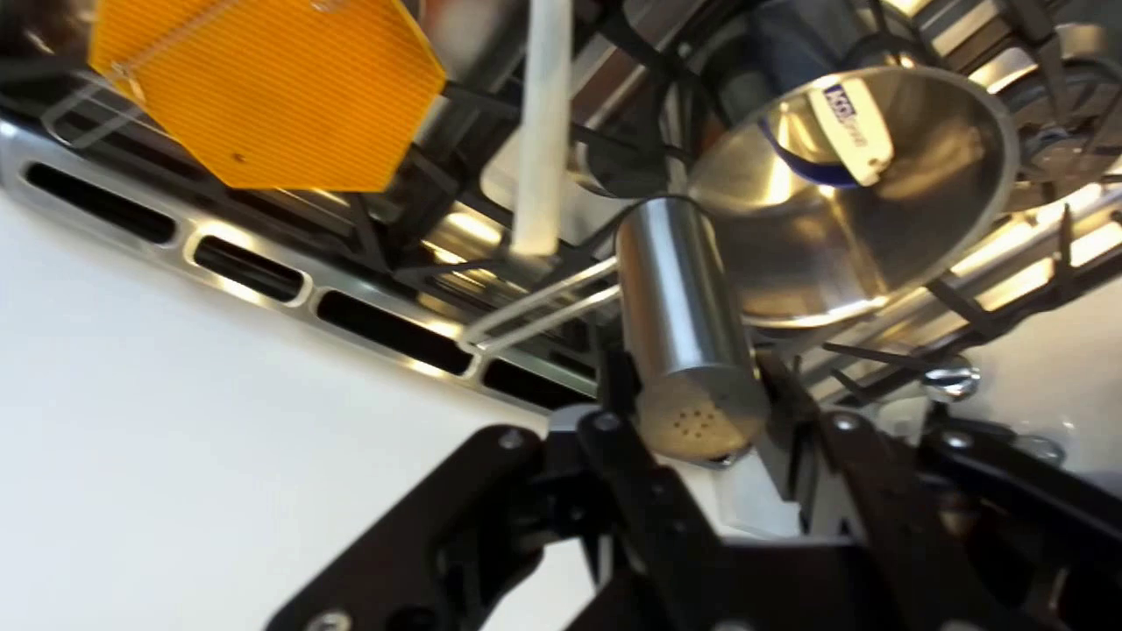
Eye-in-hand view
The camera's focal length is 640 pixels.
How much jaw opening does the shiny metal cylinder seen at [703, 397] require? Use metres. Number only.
0.028

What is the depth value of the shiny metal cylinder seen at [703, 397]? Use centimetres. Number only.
14.7

